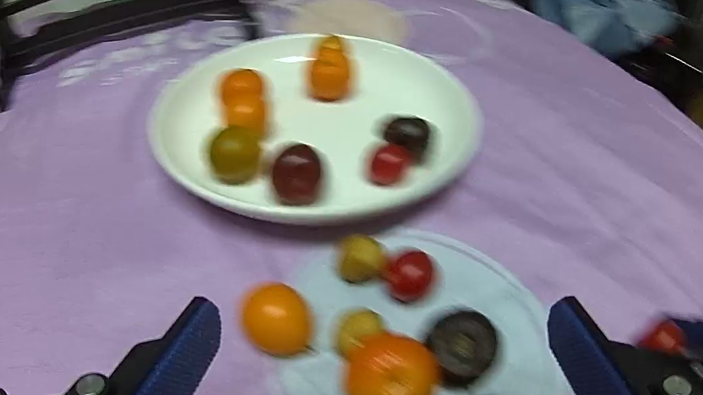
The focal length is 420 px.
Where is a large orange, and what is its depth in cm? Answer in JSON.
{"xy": [392, 377], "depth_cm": 16.6}
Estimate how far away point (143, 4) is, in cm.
43.5
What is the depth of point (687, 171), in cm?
34.5
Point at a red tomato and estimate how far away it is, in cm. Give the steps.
Position in the image: (411, 272)
Opposite edges: (388, 284), (434, 266)
Size in the image = √((434 − 388)² + (284 − 266)²) = 49 px
Real size ≈ 2.7 cm
Depth = focal length × real size ÷ size in the image = 420 × 2.7 ÷ 49 = 23.1 cm
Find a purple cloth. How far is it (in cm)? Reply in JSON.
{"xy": [38, 245], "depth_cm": 21.6}
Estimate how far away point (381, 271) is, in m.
0.229
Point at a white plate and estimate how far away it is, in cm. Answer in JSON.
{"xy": [396, 80], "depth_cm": 39.3}
